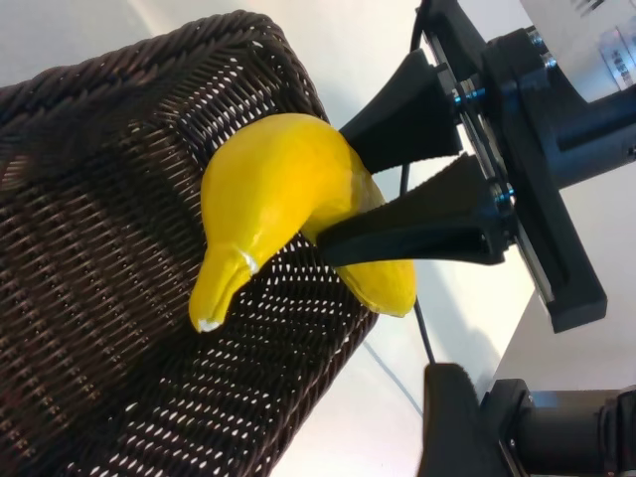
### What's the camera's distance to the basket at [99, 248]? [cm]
It's 24.8 cm away.

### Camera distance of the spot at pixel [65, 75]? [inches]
7.2 in, roughly.

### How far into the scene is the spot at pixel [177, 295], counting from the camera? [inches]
It's roughly 10.9 in from the lens.

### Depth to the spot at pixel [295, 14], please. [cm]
Its depth is about 39.9 cm.

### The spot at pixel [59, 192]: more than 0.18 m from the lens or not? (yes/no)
yes

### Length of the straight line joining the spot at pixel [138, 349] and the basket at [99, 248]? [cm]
About 5.3 cm apart.

